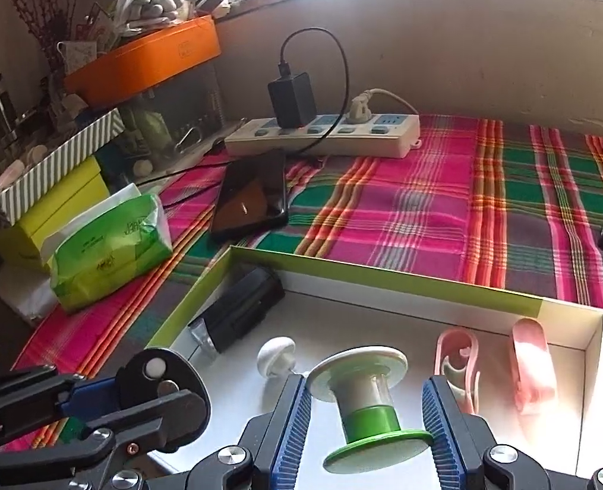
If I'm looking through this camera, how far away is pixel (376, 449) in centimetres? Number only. 8.4
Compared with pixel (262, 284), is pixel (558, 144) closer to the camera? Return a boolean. False
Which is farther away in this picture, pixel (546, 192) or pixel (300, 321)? pixel (546, 192)
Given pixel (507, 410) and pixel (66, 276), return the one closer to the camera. pixel (507, 410)
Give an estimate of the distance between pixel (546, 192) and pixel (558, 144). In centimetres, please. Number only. 12.7
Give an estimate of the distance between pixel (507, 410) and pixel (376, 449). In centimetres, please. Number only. 10.6
